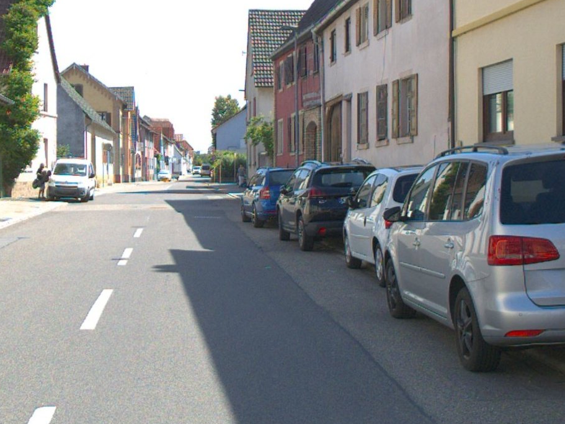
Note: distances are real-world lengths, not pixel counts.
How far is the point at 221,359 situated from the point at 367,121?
21173mm

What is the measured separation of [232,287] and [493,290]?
5.77m

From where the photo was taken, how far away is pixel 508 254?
7.34m

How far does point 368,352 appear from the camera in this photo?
848 cm

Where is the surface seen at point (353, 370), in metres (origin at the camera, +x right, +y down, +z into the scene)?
(0.53, 1.14, 7.76)

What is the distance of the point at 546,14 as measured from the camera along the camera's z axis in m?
16.4

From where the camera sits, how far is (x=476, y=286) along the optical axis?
762 centimetres

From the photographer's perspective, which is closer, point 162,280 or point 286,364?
point 286,364

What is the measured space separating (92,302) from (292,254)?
274 inches

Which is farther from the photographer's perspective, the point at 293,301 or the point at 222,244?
the point at 222,244

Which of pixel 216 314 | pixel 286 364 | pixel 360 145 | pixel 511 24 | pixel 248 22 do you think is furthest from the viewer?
pixel 248 22

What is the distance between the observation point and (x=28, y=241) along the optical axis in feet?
65.7

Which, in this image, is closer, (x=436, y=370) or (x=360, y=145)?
(x=436, y=370)

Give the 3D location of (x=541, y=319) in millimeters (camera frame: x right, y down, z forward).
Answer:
(1784, 705, 7226)

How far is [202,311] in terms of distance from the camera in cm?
1048

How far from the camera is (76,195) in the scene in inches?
1651

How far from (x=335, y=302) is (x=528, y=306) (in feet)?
15.0

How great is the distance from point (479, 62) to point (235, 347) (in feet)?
40.5

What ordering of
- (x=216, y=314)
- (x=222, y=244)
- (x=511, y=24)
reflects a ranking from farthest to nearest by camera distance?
(x=222, y=244), (x=511, y=24), (x=216, y=314)

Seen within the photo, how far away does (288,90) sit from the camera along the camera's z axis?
4330cm

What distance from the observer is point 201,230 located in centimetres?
2365

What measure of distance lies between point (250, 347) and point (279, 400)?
5.72ft

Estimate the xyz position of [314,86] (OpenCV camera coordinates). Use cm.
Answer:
(120, -442, 3728)
